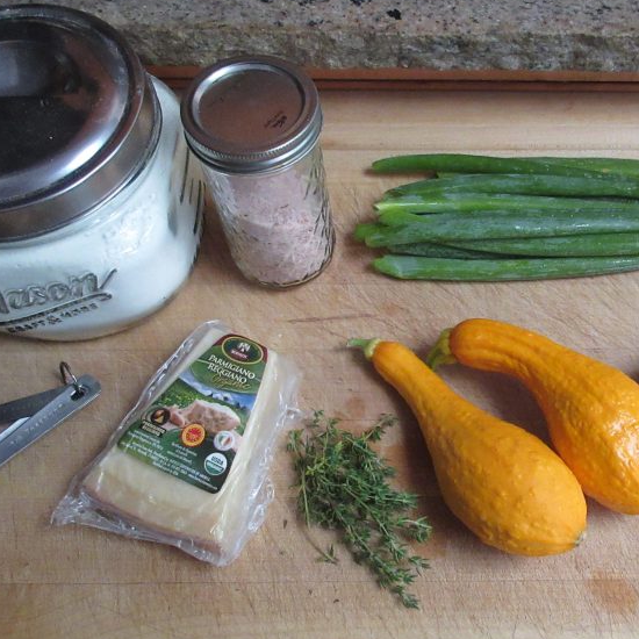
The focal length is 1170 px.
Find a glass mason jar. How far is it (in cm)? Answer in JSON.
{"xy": [263, 166], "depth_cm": 61.1}
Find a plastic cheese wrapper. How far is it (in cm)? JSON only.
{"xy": [193, 449], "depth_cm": 63.3}
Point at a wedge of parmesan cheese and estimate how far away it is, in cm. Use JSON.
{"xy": [176, 493], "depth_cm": 62.4}
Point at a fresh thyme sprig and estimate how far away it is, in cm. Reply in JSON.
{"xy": [359, 501], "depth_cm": 64.1}
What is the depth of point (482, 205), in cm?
73.4
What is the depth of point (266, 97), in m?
0.62
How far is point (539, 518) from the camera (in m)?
0.60
